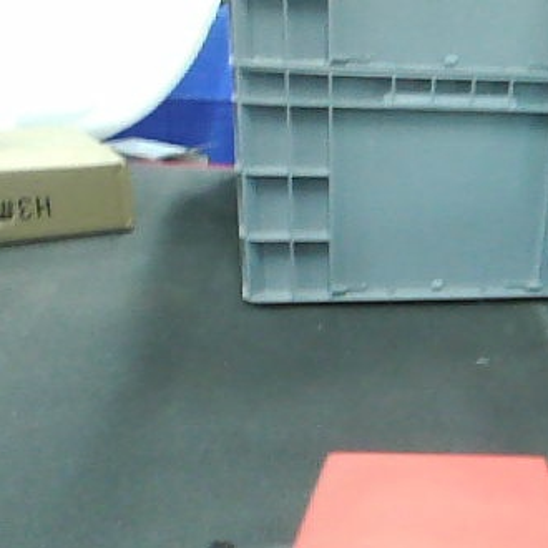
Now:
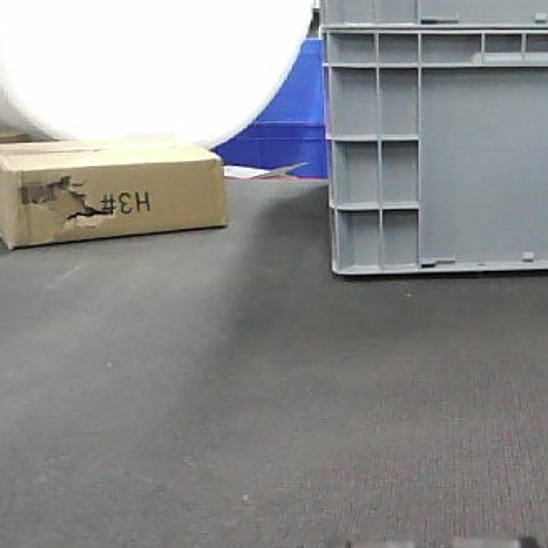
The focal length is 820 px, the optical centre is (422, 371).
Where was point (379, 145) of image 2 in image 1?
[289, 180]
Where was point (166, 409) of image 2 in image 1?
[74, 472]
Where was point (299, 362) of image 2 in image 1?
[209, 412]
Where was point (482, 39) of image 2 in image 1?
[392, 82]
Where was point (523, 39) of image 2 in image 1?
[433, 83]
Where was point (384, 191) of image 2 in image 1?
[295, 223]
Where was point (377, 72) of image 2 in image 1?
[288, 110]
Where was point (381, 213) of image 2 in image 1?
[292, 245]
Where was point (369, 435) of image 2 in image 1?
[277, 505]
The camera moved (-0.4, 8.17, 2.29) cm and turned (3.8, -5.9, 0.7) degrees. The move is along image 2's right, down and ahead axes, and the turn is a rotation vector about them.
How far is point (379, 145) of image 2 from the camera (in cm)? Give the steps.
In image 1: (289, 180)
Lens distortion: small
Corrected for the turn = (289, 180) rotated by (-3.8, 5.9, -0.7) degrees = (374, 239)
Disparity in y = 239 − 145 = 94 px
Pixels from centre = 239 − 371 = -132 px
Depth = (focal length × move down − pixels from centre × move ahead) / disparity = (820 × 8.17 − (-132) × 2.29) / 94 = (6699.4 − (-302.28)) / 94 = 7001.68 / 94 = 74.5 cm
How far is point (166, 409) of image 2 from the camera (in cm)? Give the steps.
In image 1: (74, 472)
Lens distortion: small
Corrected for the turn = (74, 472) rotated by (-3.8, 5.9, -0.7) degrees = (168, 527)
Disparity in y = 527 − 409 = 118 px
Pixels from centre = 527 − 371 = 156 px
Depth = (focal length × move down − pixels from centre × move ahead) / disparity = (820 × 8.17 − 156 × 2.29) / 118 = (6699.4 − 357.24) / 118 = 6342.16 / 118 = 53.7 cm
